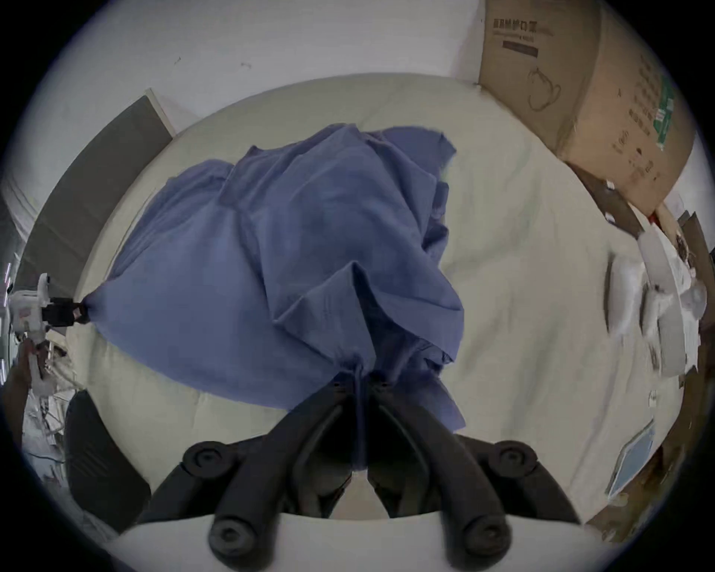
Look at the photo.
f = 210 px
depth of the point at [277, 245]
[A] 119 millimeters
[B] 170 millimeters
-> B
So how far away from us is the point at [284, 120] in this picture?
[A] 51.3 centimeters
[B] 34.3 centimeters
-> B
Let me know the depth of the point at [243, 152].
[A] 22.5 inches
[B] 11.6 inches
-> B
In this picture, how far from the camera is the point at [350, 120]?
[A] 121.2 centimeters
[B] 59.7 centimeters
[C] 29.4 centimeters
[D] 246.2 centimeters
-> C
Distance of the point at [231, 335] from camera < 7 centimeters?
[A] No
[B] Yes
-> A
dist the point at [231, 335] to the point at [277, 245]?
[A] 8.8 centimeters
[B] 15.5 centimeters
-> A
